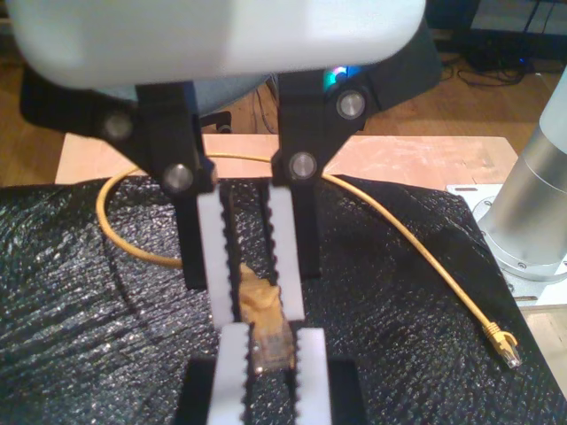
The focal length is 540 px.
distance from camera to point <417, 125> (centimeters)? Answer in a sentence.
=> From the viewpoint of this photo, point <417, 125> is 225.1 cm away.
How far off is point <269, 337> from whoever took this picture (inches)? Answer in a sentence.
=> Point <269, 337> appears at a camera distance of 5.1 in.
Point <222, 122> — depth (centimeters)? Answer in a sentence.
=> Relative to the camera, point <222, 122> sits at a depth of 187.9 cm.
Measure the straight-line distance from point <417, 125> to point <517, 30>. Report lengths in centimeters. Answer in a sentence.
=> Taking depth into account, point <417, 125> and point <517, 30> are 91.5 cm apart.
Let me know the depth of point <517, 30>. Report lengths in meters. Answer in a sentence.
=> From the viewpoint of this photo, point <517, 30> is 2.688 m away.
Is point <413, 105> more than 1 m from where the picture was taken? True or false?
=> True
